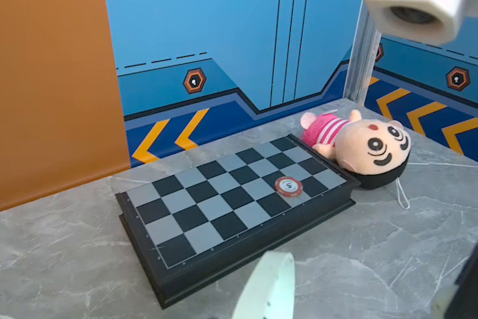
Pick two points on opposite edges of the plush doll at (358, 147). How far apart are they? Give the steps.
Physical size: about 16.9 cm
Edge pixels: (303, 133), (406, 161)
Apparent size = sqrt((406 - 303)^2 + (161 - 133)^2) = 107 px
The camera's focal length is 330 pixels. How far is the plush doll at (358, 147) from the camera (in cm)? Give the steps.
Depth = focal length * physical size / apparent size = 330 * 16.9 / 107 = 52.1 cm
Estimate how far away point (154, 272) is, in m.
0.354
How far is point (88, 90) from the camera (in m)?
0.499
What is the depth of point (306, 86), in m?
0.787
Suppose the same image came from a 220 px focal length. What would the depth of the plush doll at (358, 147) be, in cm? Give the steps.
Depth = focal length * physical size / apparent size = 220 * 16.9 / 107 = 34.7 cm
